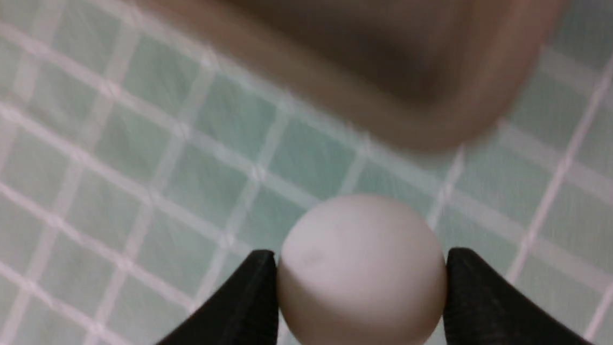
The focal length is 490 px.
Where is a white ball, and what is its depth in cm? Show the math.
Pixel: (361, 275)
Opposite edges: (278, 269), (445, 269)
Span in the image = 445 - 278 = 167 px
Real span ≈ 3.7 cm
Depth = focal length · real span / span in the image = 490 · 3.7 / 167 = 10.9 cm
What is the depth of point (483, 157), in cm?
26.3
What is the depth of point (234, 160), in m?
0.278
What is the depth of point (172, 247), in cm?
28.5
